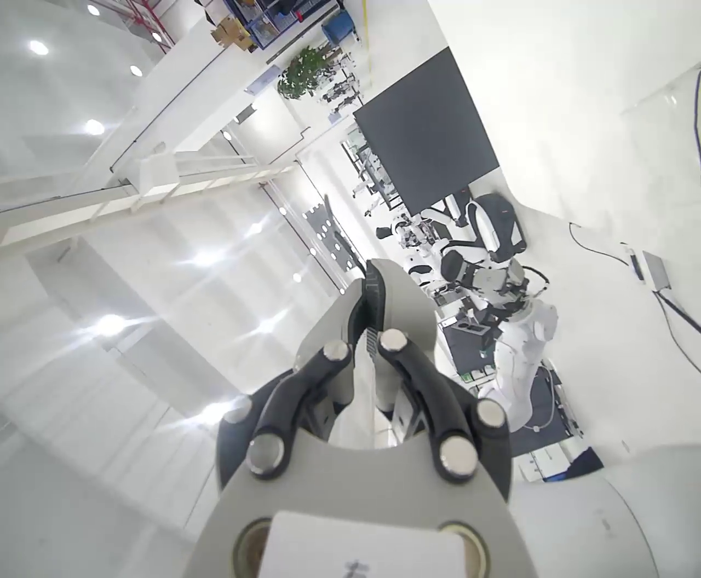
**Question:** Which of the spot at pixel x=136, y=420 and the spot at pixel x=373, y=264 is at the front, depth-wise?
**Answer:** spot at pixel x=373, y=264

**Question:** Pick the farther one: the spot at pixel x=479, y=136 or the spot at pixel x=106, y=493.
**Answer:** spot at pixel x=106, y=493

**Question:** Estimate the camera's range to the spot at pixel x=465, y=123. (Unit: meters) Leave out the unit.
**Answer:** 1.55

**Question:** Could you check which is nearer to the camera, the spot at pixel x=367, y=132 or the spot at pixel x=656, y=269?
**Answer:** spot at pixel x=656, y=269

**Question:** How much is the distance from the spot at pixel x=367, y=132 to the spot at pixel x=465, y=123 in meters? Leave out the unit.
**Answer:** 0.59

